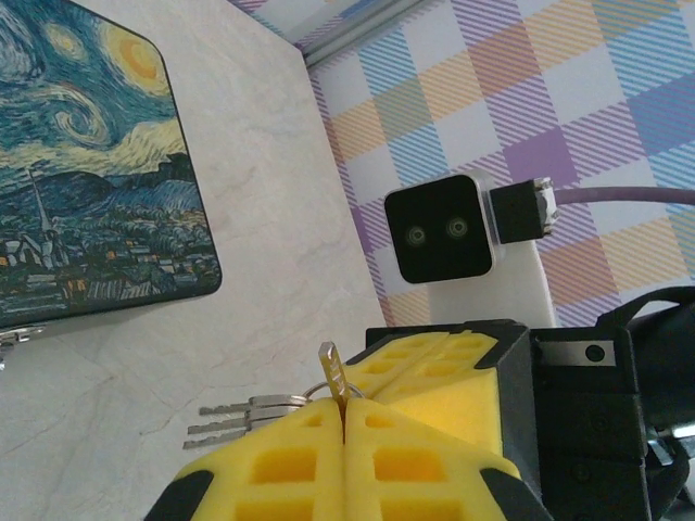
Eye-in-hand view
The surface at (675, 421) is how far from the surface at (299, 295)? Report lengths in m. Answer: 0.382 m
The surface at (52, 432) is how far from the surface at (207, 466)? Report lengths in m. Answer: 0.241 m
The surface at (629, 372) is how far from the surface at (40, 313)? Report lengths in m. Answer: 0.226 m
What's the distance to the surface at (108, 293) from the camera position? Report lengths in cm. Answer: 20.5 cm
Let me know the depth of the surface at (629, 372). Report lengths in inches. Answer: 5.6 in
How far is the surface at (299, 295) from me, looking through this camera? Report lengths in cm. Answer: 50.8 cm
